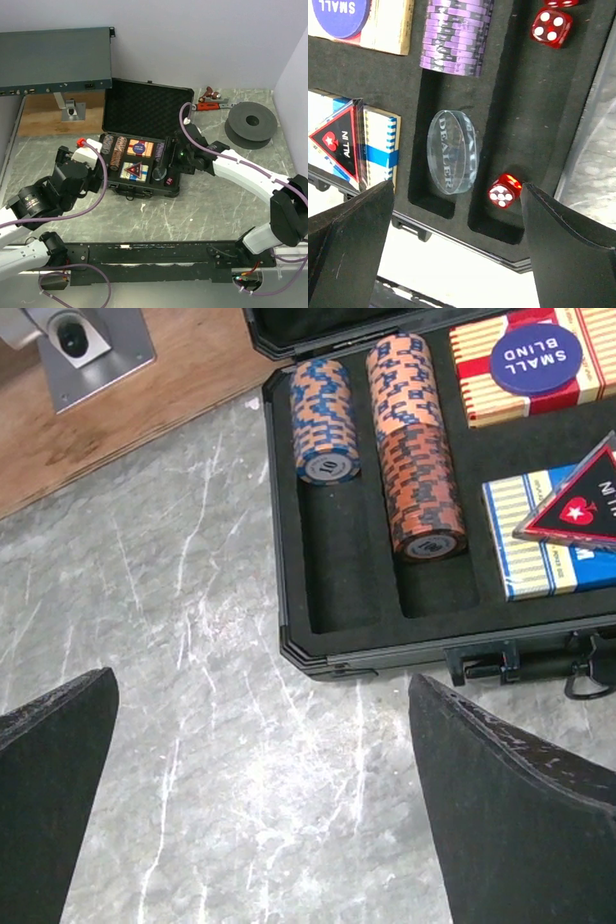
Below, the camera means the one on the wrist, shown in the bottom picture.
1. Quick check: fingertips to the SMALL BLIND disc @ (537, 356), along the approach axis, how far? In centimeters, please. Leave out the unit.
22.4
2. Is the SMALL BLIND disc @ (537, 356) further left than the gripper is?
No.
